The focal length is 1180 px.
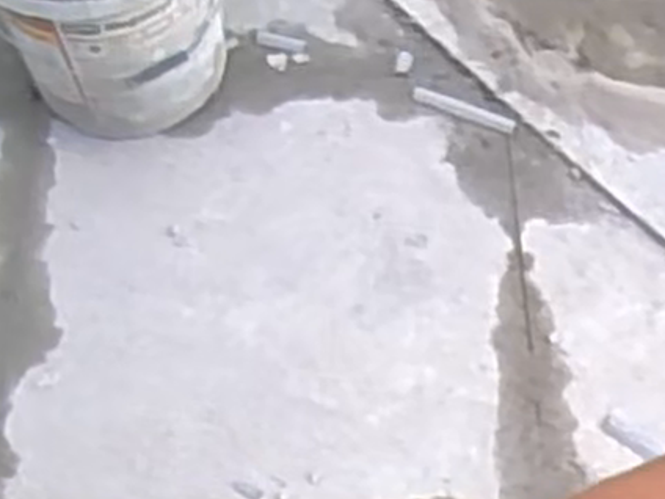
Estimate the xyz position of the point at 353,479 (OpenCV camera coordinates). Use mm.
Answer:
(21, 236, 1235)

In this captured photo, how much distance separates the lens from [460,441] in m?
1.253

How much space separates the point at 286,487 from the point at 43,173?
0.481 meters

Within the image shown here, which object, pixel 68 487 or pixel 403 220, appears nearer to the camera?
pixel 68 487

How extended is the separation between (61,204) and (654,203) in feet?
2.284

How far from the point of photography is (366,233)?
1.385 m

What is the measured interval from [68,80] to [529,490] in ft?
2.199

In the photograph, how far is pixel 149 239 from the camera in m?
1.365

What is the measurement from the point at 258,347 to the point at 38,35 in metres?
0.415

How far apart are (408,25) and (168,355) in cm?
53.7

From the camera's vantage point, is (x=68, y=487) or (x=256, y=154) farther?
(x=256, y=154)

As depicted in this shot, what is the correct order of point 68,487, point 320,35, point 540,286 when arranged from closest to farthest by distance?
point 68,487
point 540,286
point 320,35

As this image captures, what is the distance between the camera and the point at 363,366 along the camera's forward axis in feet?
4.261

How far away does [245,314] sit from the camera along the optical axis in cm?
131.6

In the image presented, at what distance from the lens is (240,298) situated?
4.338 feet

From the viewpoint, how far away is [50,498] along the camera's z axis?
3.977 ft

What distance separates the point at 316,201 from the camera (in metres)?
1.396

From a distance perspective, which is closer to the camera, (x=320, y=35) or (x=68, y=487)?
(x=68, y=487)

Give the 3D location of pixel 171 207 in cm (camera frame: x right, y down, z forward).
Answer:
(-18.9, -4.9, 138.0)

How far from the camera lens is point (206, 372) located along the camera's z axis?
1.286 m

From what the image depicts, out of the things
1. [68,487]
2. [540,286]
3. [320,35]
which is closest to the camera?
[68,487]

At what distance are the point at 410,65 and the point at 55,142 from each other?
45.4 cm

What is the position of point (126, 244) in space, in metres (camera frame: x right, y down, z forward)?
(-0.239, -0.006, 1.360)
